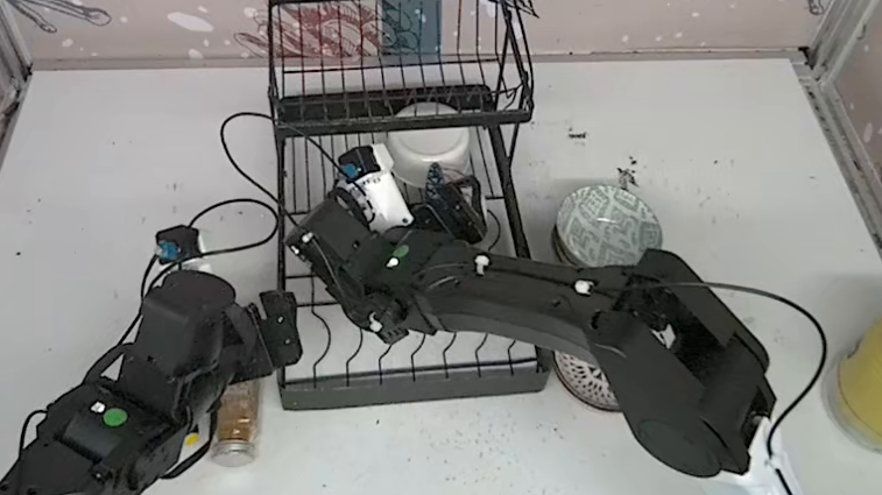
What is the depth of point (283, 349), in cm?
75.1
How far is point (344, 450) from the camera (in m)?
0.881
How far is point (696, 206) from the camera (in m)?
1.069
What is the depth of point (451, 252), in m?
0.698
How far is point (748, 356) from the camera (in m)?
0.575
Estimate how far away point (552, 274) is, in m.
0.627
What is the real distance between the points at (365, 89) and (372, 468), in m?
0.492
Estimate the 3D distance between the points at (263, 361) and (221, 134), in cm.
20.2
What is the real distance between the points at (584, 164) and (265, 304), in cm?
53.4
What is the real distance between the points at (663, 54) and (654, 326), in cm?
76.0
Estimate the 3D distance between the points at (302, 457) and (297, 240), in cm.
26.2
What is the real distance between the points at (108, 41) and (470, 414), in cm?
74.3
